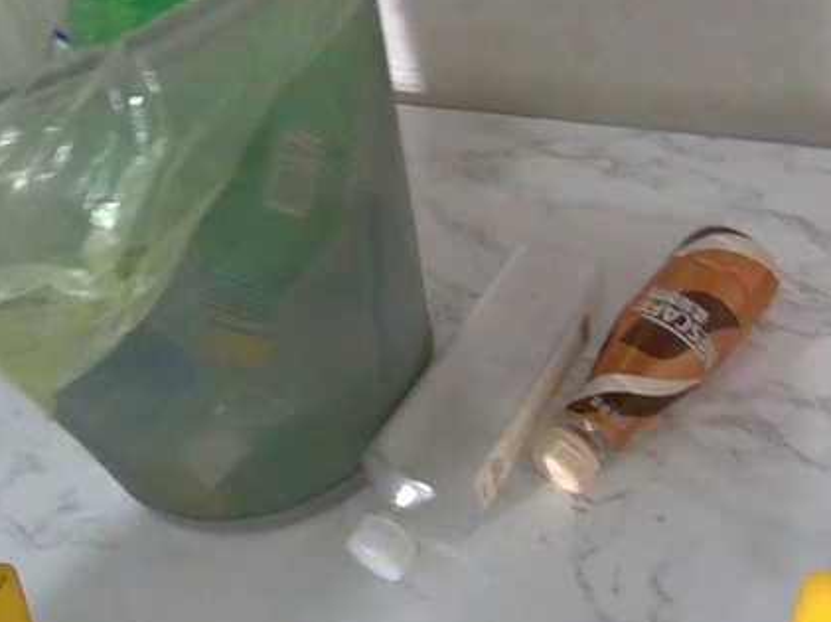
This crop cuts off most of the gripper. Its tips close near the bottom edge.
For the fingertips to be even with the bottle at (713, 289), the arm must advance 30 centimeters.
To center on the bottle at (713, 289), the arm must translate right.
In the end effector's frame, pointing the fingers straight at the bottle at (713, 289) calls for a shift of 16 centimeters to the right and 9 centimeters down.
